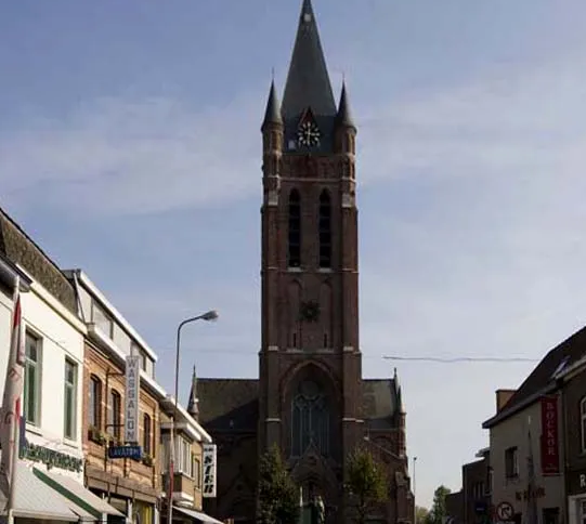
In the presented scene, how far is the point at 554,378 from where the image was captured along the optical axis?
130ft

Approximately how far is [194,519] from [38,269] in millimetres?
30521

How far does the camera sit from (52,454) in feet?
88.1

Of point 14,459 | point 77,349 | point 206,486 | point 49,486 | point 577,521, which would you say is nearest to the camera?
point 14,459

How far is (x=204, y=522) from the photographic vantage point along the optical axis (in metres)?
57.3

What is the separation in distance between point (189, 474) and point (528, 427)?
21.3 metres

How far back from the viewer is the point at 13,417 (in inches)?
714

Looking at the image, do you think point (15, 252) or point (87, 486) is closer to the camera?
point (15, 252)

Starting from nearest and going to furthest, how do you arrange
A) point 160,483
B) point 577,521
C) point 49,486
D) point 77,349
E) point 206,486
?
point 49,486
point 77,349
point 577,521
point 160,483
point 206,486

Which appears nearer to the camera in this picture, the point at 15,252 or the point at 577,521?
the point at 15,252

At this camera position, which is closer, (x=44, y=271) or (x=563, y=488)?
(x=44, y=271)

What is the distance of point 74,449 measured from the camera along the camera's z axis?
1162 inches

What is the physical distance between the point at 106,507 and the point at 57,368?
361 cm

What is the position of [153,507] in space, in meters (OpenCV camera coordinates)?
(-5.00, 8.79, 45.14)

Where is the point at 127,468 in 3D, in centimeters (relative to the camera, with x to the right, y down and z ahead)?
(-496, 617, 3770)

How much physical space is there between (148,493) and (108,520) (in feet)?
20.3

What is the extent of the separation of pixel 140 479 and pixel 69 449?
11.9 m

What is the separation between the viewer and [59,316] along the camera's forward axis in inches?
1102

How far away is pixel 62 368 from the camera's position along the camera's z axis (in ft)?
93.9

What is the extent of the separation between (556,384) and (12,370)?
24.2 m

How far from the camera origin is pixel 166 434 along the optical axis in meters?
49.3

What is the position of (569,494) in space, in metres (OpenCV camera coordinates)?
(8.38, 7.04, 37.65)

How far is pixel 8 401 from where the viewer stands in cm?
1833
